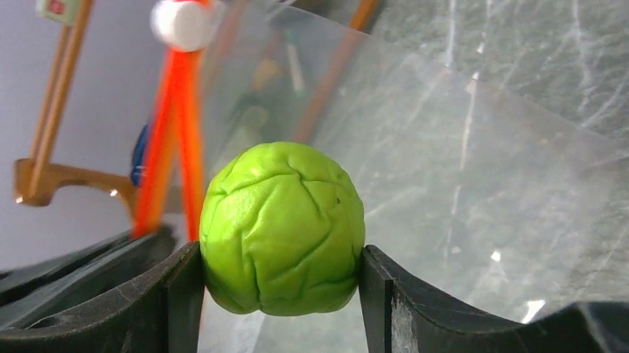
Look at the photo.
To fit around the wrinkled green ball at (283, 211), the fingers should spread 5.7 cm.
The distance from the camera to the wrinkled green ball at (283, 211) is 12.3 cm.
